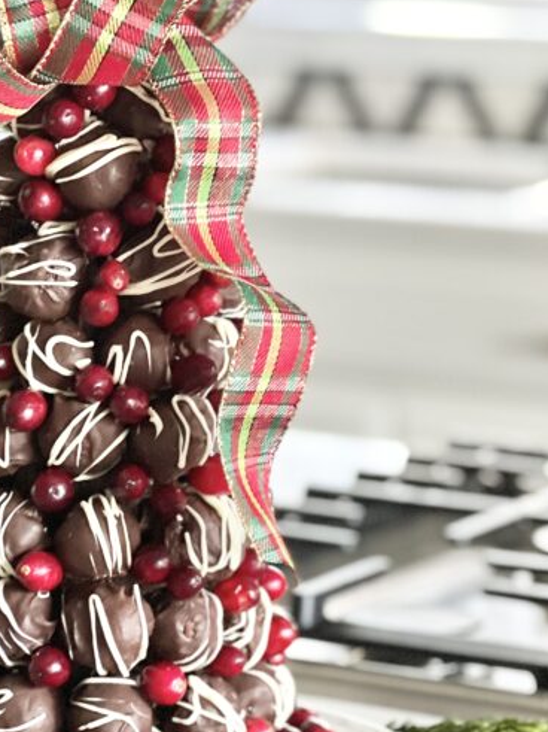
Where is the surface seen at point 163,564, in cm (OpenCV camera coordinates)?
(-4, 7, 81)

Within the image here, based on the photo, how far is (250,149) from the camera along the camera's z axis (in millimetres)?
820

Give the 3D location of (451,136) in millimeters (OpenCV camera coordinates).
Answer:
(294, -379, 3716)

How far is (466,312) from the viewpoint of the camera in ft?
9.61

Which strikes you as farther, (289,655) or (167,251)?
(289,655)

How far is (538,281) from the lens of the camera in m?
2.89

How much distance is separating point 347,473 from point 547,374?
1320mm

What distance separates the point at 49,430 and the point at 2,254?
2.6 inches

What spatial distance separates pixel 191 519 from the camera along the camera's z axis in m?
0.82

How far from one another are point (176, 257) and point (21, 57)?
91 mm

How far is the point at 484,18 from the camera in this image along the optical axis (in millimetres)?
3712

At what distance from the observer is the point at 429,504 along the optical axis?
145 centimetres

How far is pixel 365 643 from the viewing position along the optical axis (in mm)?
1136

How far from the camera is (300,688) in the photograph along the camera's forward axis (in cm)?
110

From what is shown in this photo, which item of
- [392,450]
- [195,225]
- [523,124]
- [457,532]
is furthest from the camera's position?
[523,124]

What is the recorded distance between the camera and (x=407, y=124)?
3.76 metres

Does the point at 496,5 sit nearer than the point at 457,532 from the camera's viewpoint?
No

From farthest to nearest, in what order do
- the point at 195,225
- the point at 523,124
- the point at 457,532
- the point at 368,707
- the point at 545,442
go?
the point at 523,124 > the point at 545,442 > the point at 457,532 > the point at 368,707 > the point at 195,225

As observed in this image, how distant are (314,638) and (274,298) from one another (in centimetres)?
37

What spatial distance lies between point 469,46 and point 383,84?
0.18m

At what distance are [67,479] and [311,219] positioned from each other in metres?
2.21

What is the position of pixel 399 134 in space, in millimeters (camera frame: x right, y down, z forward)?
(210, -386, 3762)

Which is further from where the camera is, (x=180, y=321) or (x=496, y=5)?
(x=496, y=5)
